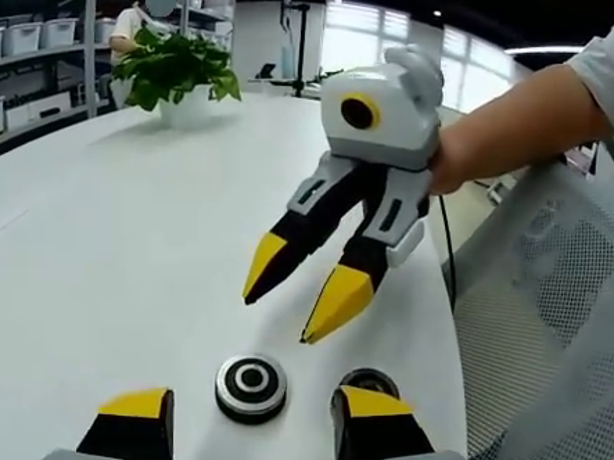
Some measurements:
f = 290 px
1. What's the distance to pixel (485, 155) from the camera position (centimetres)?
23.5
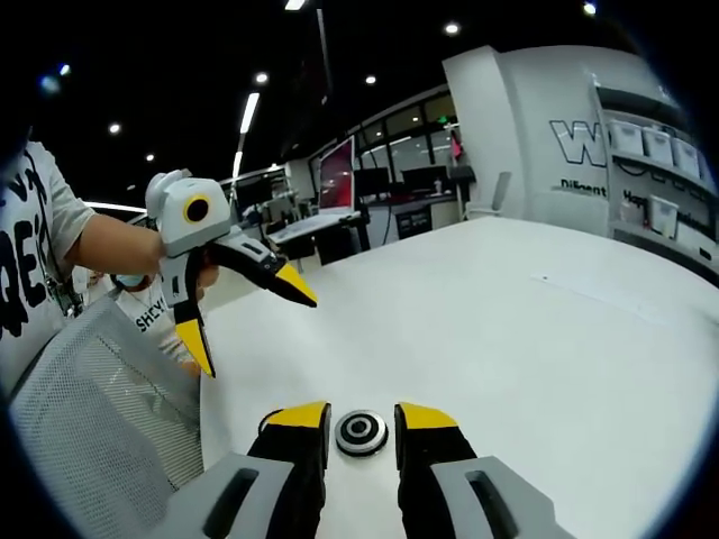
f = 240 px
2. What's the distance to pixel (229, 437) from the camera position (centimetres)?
17.6
